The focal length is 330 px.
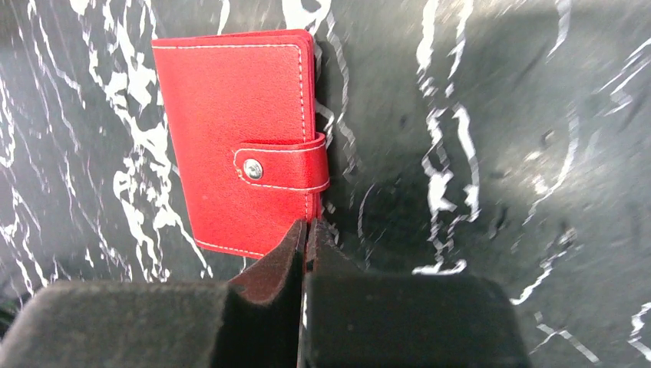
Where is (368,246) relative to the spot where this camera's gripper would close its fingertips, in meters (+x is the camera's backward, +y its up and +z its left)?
(-0.005, -0.010, -0.028)

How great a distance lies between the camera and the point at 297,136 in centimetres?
13.0

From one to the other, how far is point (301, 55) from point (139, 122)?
0.121 metres

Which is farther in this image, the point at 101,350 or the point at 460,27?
the point at 460,27

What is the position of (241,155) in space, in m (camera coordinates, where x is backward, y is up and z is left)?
(-0.141, 0.014, 0.036)

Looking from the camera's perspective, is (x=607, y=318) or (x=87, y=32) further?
(x=87, y=32)

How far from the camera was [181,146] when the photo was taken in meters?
0.154

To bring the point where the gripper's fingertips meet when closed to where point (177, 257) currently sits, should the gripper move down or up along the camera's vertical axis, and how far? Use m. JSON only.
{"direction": "down", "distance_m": 0.028}

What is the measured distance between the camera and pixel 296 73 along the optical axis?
4.71 inches

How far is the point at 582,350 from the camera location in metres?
0.130

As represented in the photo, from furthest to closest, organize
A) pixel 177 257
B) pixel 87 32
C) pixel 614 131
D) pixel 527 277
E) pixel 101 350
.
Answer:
pixel 177 257 > pixel 87 32 > pixel 527 277 > pixel 614 131 > pixel 101 350

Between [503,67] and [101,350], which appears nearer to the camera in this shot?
[101,350]

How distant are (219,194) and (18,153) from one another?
0.705 ft

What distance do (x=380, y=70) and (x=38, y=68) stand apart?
222 millimetres

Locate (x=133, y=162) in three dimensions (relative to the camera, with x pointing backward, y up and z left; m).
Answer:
(-0.202, 0.015, 0.118)

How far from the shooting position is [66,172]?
0.238 metres

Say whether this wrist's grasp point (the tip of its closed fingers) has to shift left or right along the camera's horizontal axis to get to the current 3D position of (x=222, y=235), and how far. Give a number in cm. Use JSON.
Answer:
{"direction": "left", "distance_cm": 4.5}

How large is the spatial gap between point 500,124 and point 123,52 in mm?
185

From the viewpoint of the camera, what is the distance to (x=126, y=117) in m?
0.191

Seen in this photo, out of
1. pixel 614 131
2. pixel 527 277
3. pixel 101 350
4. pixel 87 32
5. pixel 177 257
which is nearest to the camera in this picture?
pixel 101 350

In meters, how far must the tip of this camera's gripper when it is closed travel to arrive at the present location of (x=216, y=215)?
0.049

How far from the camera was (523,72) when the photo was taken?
0.106 metres

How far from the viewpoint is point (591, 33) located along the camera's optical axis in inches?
3.79

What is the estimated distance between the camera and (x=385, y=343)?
30 millimetres

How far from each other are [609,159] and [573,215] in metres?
0.022

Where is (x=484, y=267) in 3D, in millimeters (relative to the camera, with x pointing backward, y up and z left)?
(-135, -32, -64)

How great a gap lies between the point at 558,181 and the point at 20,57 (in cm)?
30.5
